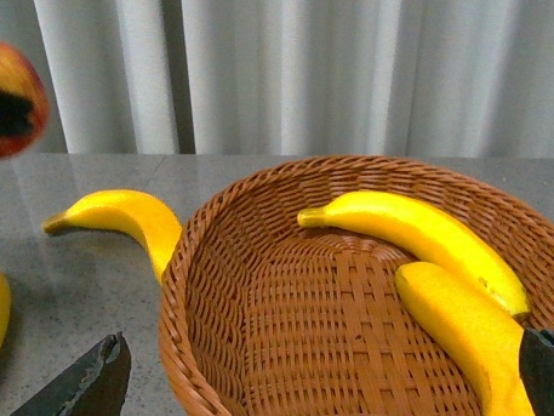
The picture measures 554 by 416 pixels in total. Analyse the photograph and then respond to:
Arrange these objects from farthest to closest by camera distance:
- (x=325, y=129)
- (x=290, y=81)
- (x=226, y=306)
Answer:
(x=325, y=129) → (x=290, y=81) → (x=226, y=306)

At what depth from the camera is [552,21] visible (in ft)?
1.908

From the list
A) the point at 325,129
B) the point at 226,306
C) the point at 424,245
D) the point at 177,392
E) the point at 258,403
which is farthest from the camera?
the point at 325,129

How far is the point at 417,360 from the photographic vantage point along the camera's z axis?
0.295m

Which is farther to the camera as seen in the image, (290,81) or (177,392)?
(290,81)

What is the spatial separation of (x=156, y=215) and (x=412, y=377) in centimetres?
24.2

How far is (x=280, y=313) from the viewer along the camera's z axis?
0.334 meters

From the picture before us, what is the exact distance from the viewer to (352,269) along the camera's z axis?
38.3cm

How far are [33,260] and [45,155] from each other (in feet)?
0.891

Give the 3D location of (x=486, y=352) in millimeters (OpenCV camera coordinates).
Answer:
(112, 77, 254)

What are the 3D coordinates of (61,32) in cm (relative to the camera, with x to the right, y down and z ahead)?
(-25.6, -20.8, 57.8)

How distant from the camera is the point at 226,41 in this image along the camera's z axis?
60.0 cm

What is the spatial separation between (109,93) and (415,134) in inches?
16.34

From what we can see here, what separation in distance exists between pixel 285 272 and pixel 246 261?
3.2 cm

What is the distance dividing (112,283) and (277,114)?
0.342m

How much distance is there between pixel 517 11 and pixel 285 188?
0.374 meters

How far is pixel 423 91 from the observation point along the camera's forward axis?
2.085 feet

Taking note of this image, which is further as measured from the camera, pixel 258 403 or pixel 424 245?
pixel 424 245

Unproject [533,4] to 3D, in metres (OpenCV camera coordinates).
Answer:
(0.297, -0.235, 0.572)

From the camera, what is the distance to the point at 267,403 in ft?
0.870

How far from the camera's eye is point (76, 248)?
431mm

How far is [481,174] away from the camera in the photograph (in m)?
0.595

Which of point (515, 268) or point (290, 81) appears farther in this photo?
point (290, 81)
